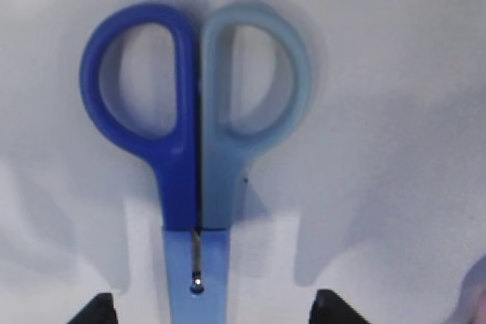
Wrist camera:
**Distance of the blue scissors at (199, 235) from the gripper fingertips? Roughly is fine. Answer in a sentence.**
The separation between the fingertips and the blue scissors at (199, 235) measures 2cm.

